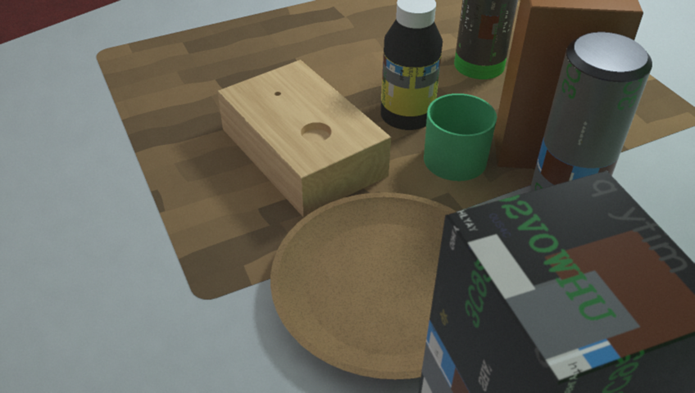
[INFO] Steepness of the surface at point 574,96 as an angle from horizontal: 90 deg
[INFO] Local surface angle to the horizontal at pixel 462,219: 0 deg
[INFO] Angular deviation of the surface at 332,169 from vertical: 0 deg
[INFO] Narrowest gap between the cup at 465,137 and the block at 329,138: 32 mm
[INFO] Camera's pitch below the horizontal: 44 deg
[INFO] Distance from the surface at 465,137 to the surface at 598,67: 117 mm
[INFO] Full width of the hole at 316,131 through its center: 24 mm
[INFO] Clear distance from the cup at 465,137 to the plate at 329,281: 40 mm
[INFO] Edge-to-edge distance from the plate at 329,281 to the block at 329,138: 9 mm
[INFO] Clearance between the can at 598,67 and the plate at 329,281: 56 mm
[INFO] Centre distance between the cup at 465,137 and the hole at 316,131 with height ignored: 113 mm
